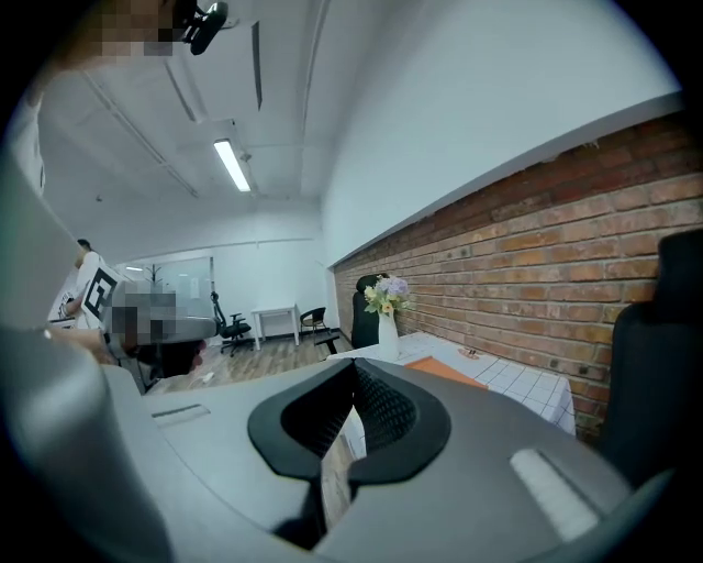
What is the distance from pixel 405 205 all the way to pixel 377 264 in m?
0.788

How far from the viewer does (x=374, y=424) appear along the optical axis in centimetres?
7.3

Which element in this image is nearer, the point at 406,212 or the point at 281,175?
the point at 406,212

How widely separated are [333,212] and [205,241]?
3.107 meters

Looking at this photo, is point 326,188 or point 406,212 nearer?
point 406,212

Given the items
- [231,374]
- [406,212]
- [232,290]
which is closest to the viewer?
[406,212]

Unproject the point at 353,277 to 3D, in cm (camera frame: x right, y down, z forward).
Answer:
(1.1, 1.5, 231.5)

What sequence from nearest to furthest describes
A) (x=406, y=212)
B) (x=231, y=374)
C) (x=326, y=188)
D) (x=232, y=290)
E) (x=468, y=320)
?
(x=468, y=320) < (x=406, y=212) < (x=231, y=374) < (x=326, y=188) < (x=232, y=290)

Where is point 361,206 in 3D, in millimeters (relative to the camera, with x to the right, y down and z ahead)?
(84, -619, 1383)

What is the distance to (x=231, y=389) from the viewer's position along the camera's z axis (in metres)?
0.050

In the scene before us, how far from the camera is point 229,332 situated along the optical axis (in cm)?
250.4

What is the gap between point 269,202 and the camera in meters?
3.415

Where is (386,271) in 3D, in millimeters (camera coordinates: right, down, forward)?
(291, -48, 1402)

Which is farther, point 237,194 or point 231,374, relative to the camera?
point 237,194

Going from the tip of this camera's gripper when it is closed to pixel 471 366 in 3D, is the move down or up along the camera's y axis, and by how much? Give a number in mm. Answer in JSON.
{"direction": "down", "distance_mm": 299}

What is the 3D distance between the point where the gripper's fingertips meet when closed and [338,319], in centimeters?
359.7

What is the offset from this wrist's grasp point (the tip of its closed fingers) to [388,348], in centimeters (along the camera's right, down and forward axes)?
(17.1, 27.3, 60.2)

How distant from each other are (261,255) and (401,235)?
125.72 inches

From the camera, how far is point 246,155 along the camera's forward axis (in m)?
1.749

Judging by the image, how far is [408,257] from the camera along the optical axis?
108.0cm

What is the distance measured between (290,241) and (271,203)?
1.033 metres

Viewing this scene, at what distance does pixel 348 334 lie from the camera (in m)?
2.934

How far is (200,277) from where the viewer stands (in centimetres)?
294.5

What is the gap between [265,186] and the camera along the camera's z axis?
3.048 m

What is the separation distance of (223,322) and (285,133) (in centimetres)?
329.6

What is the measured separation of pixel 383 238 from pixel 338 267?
5.946ft

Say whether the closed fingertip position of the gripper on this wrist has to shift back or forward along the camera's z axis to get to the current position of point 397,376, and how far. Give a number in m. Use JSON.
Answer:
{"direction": "back", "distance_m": 0.030}
